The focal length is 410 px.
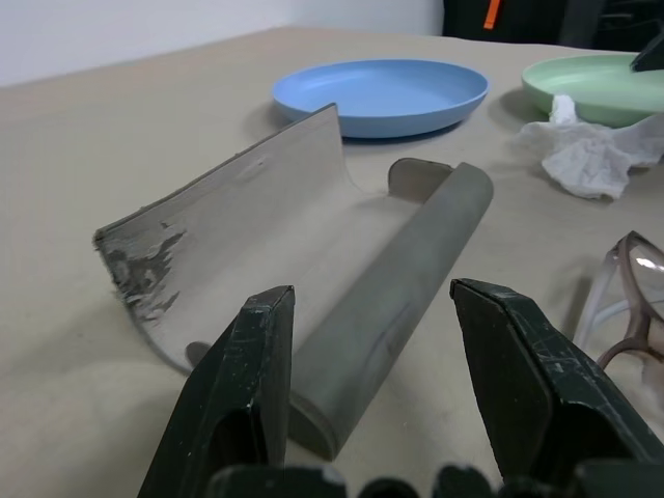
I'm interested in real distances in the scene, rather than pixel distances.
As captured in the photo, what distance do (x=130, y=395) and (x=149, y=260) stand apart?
0.047 metres

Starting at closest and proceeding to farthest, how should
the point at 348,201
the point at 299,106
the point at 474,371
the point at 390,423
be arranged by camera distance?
1. the point at 474,371
2. the point at 390,423
3. the point at 348,201
4. the point at 299,106

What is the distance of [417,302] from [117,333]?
116 mm

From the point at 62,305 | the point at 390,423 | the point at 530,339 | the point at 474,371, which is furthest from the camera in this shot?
the point at 62,305

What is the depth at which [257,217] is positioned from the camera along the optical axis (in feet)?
0.603

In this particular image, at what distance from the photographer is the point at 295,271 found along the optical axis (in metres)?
0.186

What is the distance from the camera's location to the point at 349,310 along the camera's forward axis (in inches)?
5.04

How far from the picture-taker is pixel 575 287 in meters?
0.174

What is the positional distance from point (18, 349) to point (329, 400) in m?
0.130

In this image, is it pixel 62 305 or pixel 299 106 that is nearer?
pixel 62 305

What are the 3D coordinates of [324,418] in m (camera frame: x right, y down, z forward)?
(-0.002, 0.041, 0.101)

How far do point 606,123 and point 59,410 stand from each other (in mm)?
350

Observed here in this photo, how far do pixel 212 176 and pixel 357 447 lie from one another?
0.104 meters

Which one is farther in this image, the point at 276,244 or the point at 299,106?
the point at 299,106

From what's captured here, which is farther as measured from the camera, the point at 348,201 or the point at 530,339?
the point at 348,201

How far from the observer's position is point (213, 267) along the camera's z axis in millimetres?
165

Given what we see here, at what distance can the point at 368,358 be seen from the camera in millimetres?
115

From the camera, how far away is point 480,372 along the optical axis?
0.089 metres

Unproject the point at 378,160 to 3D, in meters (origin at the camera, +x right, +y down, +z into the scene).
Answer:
(0.031, -0.061, 0.277)

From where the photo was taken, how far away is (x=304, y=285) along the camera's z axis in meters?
0.178

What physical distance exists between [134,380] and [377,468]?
0.289 feet

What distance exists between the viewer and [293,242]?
0.202 metres

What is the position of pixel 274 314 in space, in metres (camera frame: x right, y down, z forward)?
(-0.013, 0.014, 0.090)
